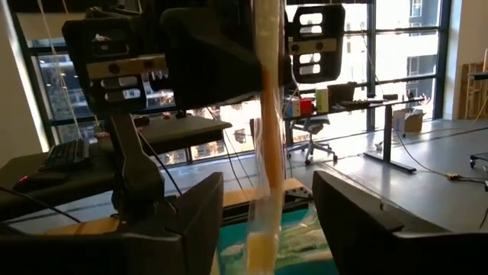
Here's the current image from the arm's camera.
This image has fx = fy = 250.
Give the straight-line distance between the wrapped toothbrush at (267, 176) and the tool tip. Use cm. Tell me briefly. The distance separating the wrapped toothbrush at (267, 176) from the fingertips is 0.3 cm.
